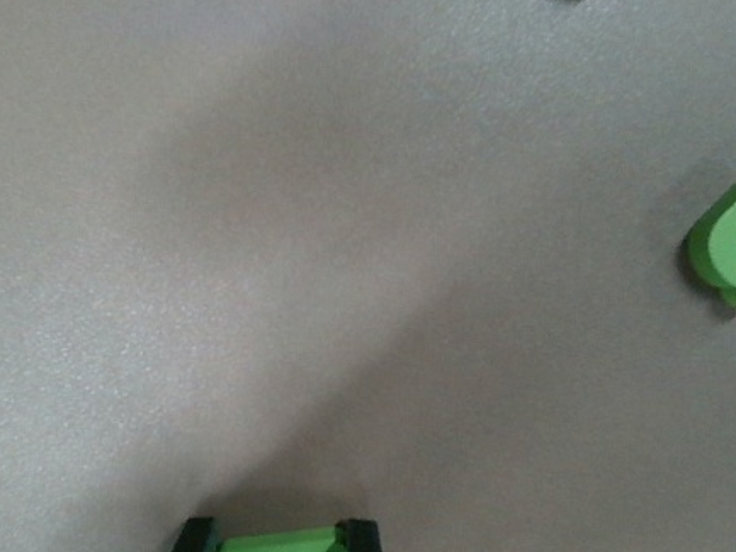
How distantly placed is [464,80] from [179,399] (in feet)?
0.32

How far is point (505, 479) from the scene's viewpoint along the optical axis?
158mm

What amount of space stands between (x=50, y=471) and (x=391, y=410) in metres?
0.08

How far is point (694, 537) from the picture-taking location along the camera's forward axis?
0.537 feet

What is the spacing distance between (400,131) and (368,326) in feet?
0.15

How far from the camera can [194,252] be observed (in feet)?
0.49

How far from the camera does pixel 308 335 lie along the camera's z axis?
0.15 m

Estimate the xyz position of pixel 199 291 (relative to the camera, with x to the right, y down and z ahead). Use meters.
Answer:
(-0.039, 0.004, 0.150)

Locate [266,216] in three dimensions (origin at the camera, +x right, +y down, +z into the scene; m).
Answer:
(-0.024, -0.013, 0.151)

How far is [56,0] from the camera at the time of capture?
0.477 feet

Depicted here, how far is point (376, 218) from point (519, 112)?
0.04m

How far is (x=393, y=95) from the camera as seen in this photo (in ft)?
0.50

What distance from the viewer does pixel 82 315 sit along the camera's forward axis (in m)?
0.15

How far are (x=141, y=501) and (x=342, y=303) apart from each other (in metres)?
0.07

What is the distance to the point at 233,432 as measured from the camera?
5.97 inches

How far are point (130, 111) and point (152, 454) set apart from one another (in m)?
0.08

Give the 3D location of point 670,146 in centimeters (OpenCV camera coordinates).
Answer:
(7.0, -3.0, 16.1)

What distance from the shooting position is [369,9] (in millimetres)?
153
